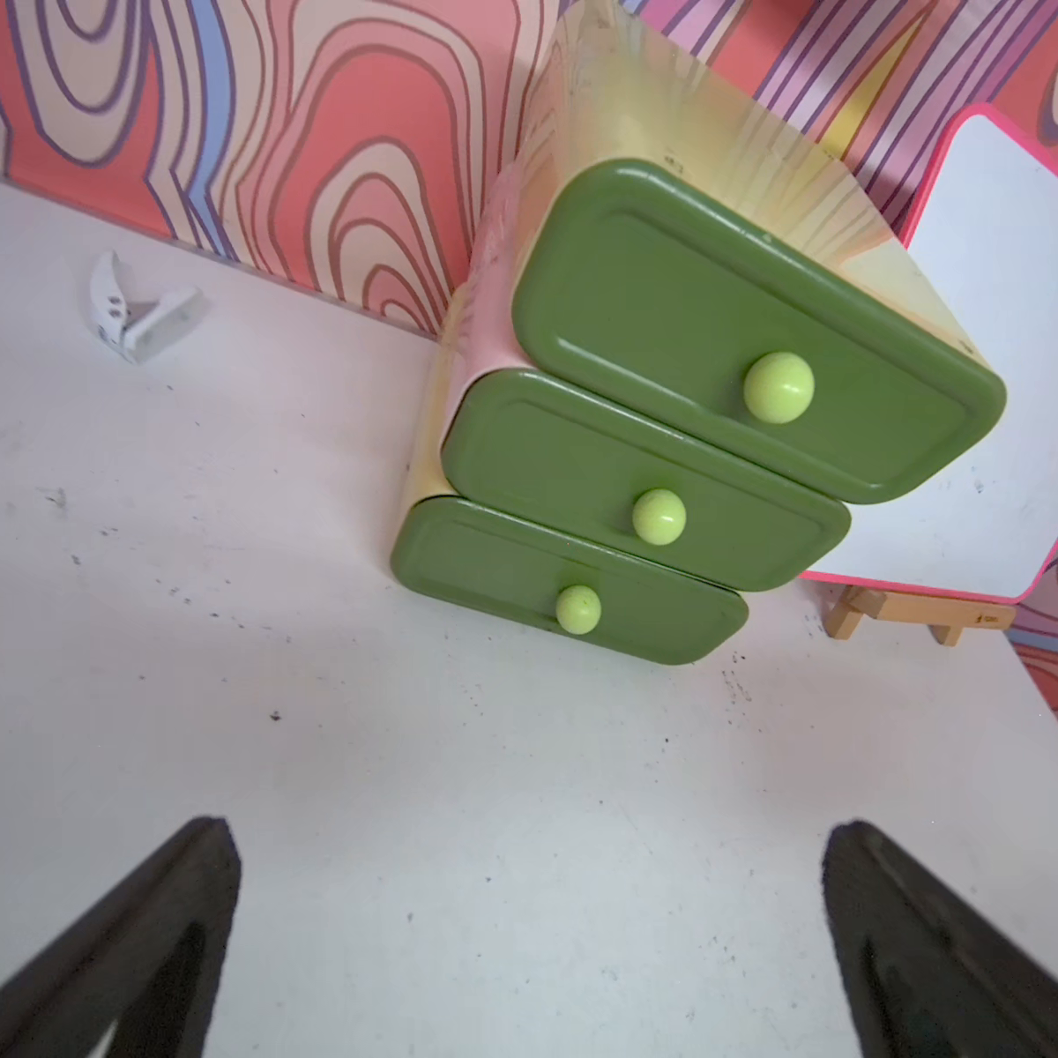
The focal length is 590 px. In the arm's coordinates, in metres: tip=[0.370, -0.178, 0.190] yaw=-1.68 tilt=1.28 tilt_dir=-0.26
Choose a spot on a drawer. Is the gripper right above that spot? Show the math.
Drawer: pixel (555, 457)
Where the gripper would land: (326, 1010)
Offset right in the picture ≈ 0.029 m
Offset up in the picture ≈ 0.160 m
Picture right, in the arm's axes = (cos(yaw), sin(yaw)) = (cos(-1.68), sin(-1.68)) = (-0.109, -0.994)
Picture up, in the arm's axes = (-sin(yaw), cos(yaw)) = (0.994, -0.109)
Move = offset right × picture right + offset up × picture up = 0.029 × (-0.109, -0.994) + 0.160 × (0.994, -0.109) = (0.156, -0.046) m
New position = tip + move = (0.370, -0.178) + (0.156, -0.046) = (0.526, -0.224) m
Distance to move = √(0.156² + (-0.046)²) = 0.163 m
Lined up (within 0.02 m)? 0.163 ≥ 0.02, so no
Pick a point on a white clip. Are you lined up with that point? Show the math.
White clip: pixel (145, 328)
Where the gripper would land: (326, 1010)
Offset right in the picture ≈ -0.167 m
Offset up in the picture ≈ 0.259 m
Picture right, in the arm's axes = (cos(yaw), sin(yaw)) = (cos(-1.68), sin(-1.68)) = (-0.109, -0.994)
Picture up, in the arm's axes = (-sin(yaw), cos(yaw)) = (0.994, -0.109)
Move = offset right × picture right + offset up × picture up = -0.167 × (-0.109, -0.994) + 0.259 × (0.994, -0.109) = (0.276, 0.138) m
New position = tip + move = (0.370, -0.178) + (0.276, 0.138) = (0.646, -0.040) m
Distance to move = √(0.276² + 0.138²) = 0.309 m
Lined up (within 0.02 m)? 0.309 ≥ 0.02, so no
